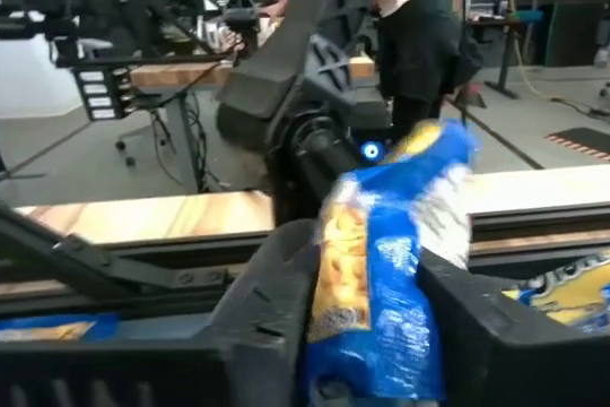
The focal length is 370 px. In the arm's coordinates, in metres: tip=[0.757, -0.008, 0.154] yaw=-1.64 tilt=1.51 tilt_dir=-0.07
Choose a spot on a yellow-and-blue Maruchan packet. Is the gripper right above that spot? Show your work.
Yellow-and-blue Maruchan packet: at (390, 243)
Going straight down, the gripper lands at: (371, 265)
Gap right in the picture ~ 0.003 m
Gap up in the picture ~ -0.015 m, after correcting for the viewing angle (in raw pixels, the point is above the landing spot)
Picture right, in the arm's axes = (cos(yaw), sin(yaw)) = (cos(-1.64), sin(-1.64)) = (-0.069, -0.998)
Picture up, in the arm's axes = (-sin(yaw), cos(yaw)) = (0.998, -0.069)
Move = gap right * picture right + gap up * picture up = 0.003 * (-0.069, -0.998) + (-0.015) * (0.998, -0.069) = (-0.015, -0.002) m
Target = tip + move = (0.757, -0.008) + (-0.015, -0.002) = (0.742, -0.010) m
Length of the move = sqrt((-0.015)**2 + (-0.002)**2) = 0.015 m
Lined up (within 0.02 m)? 0.015 < 0.02, so yes
